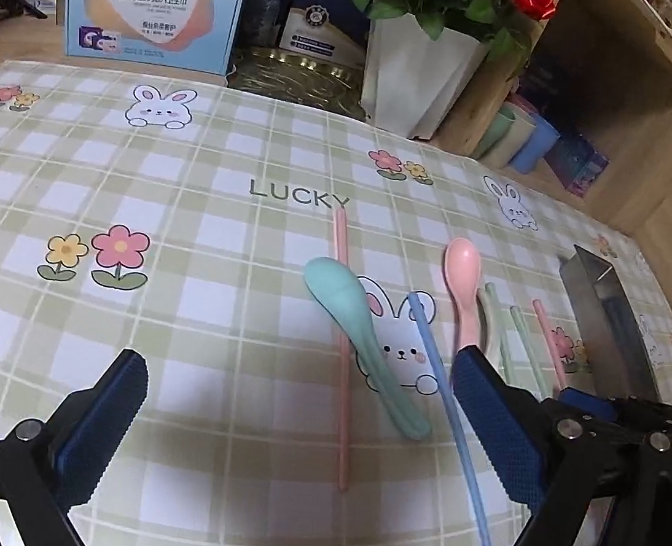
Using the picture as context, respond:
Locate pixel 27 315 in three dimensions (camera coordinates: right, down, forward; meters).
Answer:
(-0.186, 0.031, 0.173)

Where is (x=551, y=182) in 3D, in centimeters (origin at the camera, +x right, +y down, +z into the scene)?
(46.0, -17.8, 68.7)

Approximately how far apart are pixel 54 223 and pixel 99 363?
0.386 ft

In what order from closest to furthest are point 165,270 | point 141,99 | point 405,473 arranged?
point 405,473, point 165,270, point 141,99

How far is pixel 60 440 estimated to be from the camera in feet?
0.19

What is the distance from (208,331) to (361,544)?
15.9cm

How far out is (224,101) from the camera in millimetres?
387

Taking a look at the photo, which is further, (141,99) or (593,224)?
(593,224)

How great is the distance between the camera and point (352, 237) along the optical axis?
32.1 centimetres

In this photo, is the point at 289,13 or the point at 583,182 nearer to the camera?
the point at 289,13

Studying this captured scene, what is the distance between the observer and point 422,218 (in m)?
0.38

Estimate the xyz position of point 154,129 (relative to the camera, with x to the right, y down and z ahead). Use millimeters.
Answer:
(-175, -138, 317)

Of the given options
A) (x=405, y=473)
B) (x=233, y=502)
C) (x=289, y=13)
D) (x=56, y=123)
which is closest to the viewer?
(x=233, y=502)

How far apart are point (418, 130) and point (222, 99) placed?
28.2 centimetres

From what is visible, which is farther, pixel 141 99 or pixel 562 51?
pixel 562 51

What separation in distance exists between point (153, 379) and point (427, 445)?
0.17 meters

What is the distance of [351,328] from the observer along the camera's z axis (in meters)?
0.25

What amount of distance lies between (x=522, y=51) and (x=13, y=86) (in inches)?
23.71

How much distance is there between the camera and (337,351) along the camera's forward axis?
0.25 metres

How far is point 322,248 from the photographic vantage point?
300 mm

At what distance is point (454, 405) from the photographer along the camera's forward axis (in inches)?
9.85

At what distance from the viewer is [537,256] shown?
0.43 m

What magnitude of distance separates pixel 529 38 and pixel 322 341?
16.39 inches
